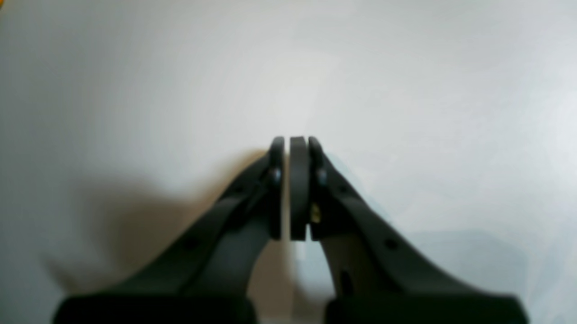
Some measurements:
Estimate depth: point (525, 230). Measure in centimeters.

10.8

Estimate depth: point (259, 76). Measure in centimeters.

15.6

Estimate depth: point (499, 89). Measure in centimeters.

11.2

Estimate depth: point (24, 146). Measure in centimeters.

22.1

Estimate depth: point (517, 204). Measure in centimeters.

10.9

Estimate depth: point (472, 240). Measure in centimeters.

11.5

